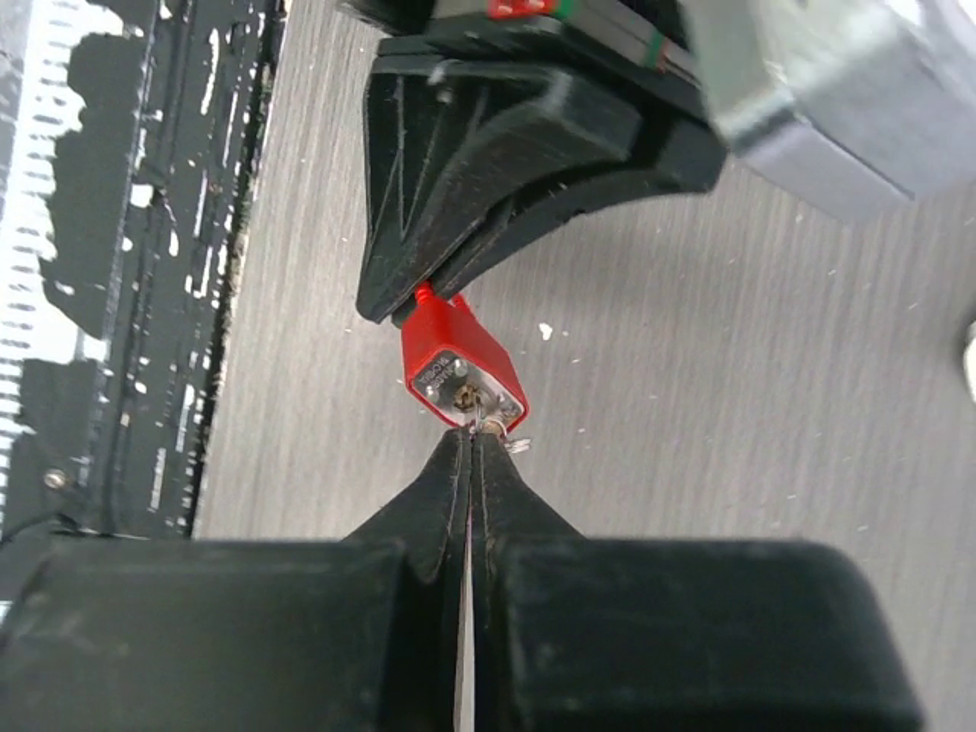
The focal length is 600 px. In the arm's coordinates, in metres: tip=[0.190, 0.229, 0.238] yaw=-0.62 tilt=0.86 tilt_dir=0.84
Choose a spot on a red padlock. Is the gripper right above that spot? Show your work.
Red padlock: at (459, 369)
Spot straight below the gripper: (429, 395)
Error right in the image ≈ -0.002 m
Error up in the image ≈ 0.018 m
Image right, in the arm's axes = (cos(yaw), sin(yaw)) = (cos(-0.62), sin(-0.62)) = (0.814, -0.581)
Image up, in the arm's axes = (-sin(yaw), cos(yaw)) = (0.581, 0.814)
Move = error right × image right + error up × image up = -0.002 × (0.814, -0.581) + 0.018 × (0.581, 0.814) = (0.009, 0.016) m
Target = tip + move = (0.190, 0.229) + (0.009, 0.016) = (0.199, 0.245) m
Distance to move = √(0.009² + 0.016²) = 0.018 m
Lined up (within 0.02 m)? 0.018 < 0.02, so yes
